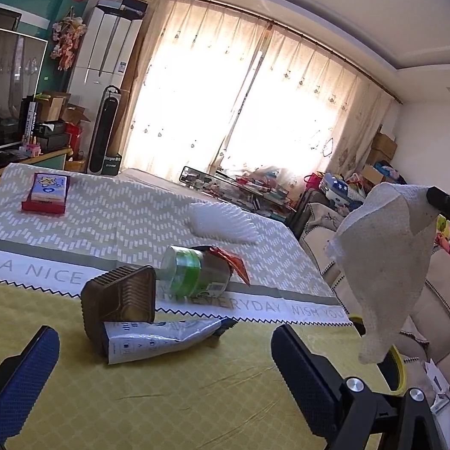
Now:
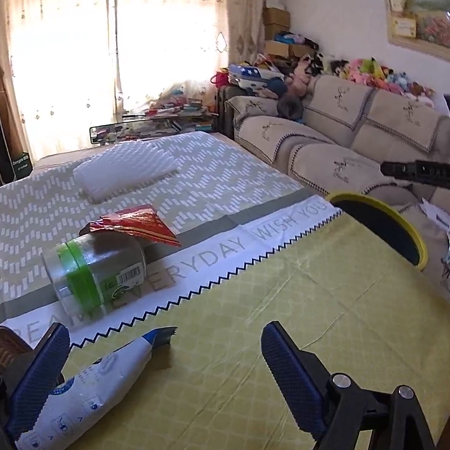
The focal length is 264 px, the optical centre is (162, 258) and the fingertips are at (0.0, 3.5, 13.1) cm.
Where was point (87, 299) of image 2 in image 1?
[185, 287]
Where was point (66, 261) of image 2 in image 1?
[187, 259]
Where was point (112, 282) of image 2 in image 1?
[203, 286]
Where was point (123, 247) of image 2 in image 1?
[220, 270]
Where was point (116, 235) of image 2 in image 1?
[218, 261]
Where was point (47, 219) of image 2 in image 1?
[157, 226]
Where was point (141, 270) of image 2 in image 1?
[222, 289]
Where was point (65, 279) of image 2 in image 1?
[184, 268]
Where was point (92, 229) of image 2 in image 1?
[213, 250]
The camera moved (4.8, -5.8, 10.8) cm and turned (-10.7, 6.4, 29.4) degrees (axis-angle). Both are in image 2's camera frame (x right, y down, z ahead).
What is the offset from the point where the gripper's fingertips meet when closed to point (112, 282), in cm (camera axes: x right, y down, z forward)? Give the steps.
Match in image 1: (203, 286)
Lens distortion: small
Without the rotation = (203, 286) rotated by (10.7, -6.4, -29.4) degrees = (170, 222)
Parallax in y = 222 - 282 = -60 px
Pixels from centre = 222 - 258 = -36 px
Depth = (focal length * move down - pixels from centre * move ahead) / parallax = (264 * (-5.8) - (-36) * 10.8) / (-60) = (-1531.2 - (-388.8)) / (-60) = -1142.4 / (-60) = 19.0 cm
Right of the camera = (x - centre x) * depth / focal length = (112 - 162) * 19.0 / 264 = -3.6 cm
Down from the camera = (y - centre y) * depth / focal length = (282 - 258) * 19.0 / 264 = 1.7 cm
From the fingertips = (right, down, depth) - fingertips = (-3.6, 1.7, 19.0) - (0.0, 3.5, 13.1) = (-3.6, -1.8, 5.9) cm
Is that point where the fingertips would close? no
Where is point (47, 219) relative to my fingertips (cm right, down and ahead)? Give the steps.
Match in image 1: (157, 226)
Lens distortion: too large to triangulate
Depth by eye ~ 30.9 cm
Right of the camera ~ -14.6 cm
Down from the camera ~ -4.9 cm
From the fingertips = (right, down, depth) - fingertips = (-14.6, -4.9, 30.9) - (0.0, 3.5, 13.1) = (-14.6, -8.4, 17.8) cm
Is that point where the fingertips would close? no
